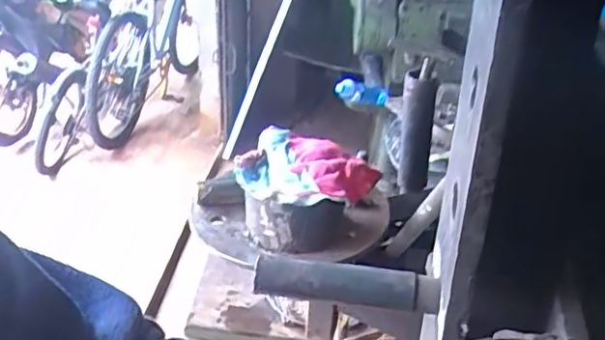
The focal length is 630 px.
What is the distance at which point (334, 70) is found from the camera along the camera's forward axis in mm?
2622

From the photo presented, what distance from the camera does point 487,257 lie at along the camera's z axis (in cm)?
70.4

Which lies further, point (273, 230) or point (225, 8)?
point (225, 8)

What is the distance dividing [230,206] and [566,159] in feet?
1.266

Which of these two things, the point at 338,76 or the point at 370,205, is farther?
the point at 338,76

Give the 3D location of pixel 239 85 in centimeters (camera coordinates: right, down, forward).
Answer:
(-27.7, -37.0, 276.9)

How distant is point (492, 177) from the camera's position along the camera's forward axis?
417 millimetres

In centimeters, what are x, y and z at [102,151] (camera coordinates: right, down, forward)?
(-89.0, -8.4, 282.3)

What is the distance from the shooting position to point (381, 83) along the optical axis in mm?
2332

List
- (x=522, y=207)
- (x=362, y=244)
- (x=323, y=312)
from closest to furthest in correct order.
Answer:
(x=522, y=207), (x=362, y=244), (x=323, y=312)

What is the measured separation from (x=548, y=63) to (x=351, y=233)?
1.014ft

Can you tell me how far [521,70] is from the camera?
1.634 feet

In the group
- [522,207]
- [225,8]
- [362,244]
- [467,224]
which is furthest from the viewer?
[225,8]

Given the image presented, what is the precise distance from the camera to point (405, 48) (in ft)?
6.215

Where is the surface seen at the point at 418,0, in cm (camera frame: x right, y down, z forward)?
(38.4, -55.9, 208.6)

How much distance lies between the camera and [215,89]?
9.571 feet

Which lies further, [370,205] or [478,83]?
[370,205]

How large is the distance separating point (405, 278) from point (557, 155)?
19.3 centimetres

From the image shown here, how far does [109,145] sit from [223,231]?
2.244m

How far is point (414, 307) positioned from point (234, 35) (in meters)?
2.465

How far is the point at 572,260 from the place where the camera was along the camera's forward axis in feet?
2.253

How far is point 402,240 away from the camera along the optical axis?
0.732m

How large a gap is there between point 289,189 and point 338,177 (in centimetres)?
6.0
